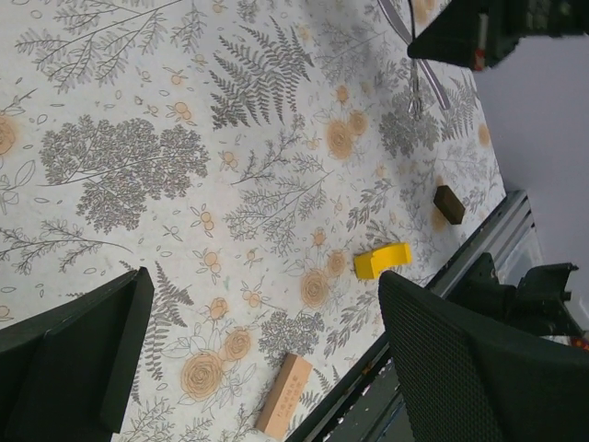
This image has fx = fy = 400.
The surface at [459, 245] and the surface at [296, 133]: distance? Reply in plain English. Looks like 35.0cm.
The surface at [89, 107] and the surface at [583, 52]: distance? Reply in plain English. Looks like 72.1cm.
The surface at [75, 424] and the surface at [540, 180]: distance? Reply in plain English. Looks like 86.8cm.
